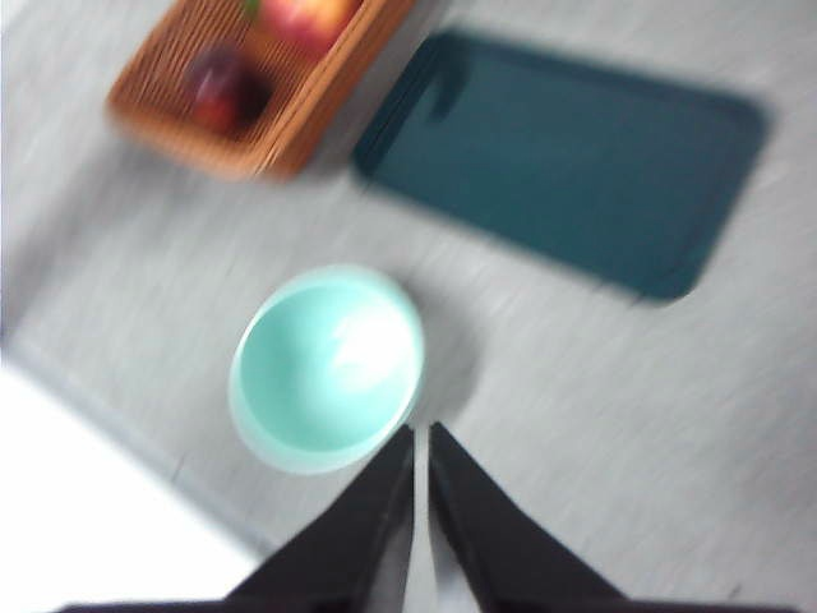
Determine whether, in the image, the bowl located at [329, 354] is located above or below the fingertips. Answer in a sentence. In the image, the bowl located at [329, 354] is above the fingertips.
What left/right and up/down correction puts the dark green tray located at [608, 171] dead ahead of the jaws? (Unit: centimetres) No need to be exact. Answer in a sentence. To face the dark green tray head-on, the hand should translate 13 centimeters to the right and 1 centimeter up.
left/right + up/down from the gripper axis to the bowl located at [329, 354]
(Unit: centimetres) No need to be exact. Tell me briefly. Shift 6 centimeters to the left and 11 centimeters down.
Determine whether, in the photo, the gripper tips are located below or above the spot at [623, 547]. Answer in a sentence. In the photo, the gripper tips are above the spot at [623, 547].
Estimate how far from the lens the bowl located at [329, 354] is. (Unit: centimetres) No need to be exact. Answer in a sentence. The z-distance from the camera to the bowl located at [329, 354] is 40 centimeters.
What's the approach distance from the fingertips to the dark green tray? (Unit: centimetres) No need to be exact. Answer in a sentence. Projected onto the approach axis, the distance from the fingertips to the dark green tray comes to 30 centimeters.
